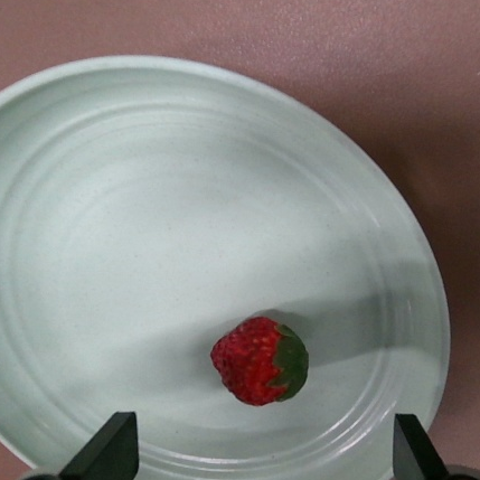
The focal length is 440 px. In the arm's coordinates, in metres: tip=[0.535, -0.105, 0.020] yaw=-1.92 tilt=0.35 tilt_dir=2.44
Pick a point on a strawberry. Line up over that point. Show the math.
Strawberry: at (260, 359)
Where the gripper would land: (277, 380)
Offset right in the picture ~ -0.001 m
Offset up in the picture ~ 0.029 m
Picture right, in the arm's axes = (cos(yaw), sin(yaw)) = (cos(-1.92), sin(-1.92)) = (-0.342, -0.940)
Picture up, in the arm's axes = (-sin(yaw), cos(yaw)) = (0.940, -0.342)
Move = offset right * picture right + offset up * picture up = -0.001 * (-0.342, -0.940) + 0.029 * (0.940, -0.342) = (0.028, -0.009) m
New position = tip + move = (0.535, -0.105) + (0.028, -0.009) = (0.563, -0.114) m
Length of the move = sqrt(0.028**2 + (-0.009)**2) = 0.029 m
Lined up to begin with (within 0.02 m)? 0.029 >= 0.02, so no
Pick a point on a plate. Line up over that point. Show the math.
Plate: at (130, 204)
Where the gripper would land: (277, 380)
Offset right in the picture ~ -0.054 m
Offset up in the picture ~ 0.077 m
Picture right, in the arm's axes = (cos(yaw), sin(yaw)) = (cos(-1.92), sin(-1.92)) = (-0.342, -0.940)
Picture up, in the arm's axes = (-sin(yaw), cos(yaw)) = (0.940, -0.342)
Move = offset right * picture right + offset up * picture up = -0.054 * (-0.342, -0.940) + 0.077 * (0.940, -0.342) = (0.091, 0.024) m
New position = tip + move = (0.535, -0.105) + (0.091, 0.024) = (0.626, -0.081) m
Length of the move = sqrt(0.091**2 + 0.024**2) = 0.094 m
Lined up to begin with (within 0.02 m)? 0.094 >= 0.02, so no
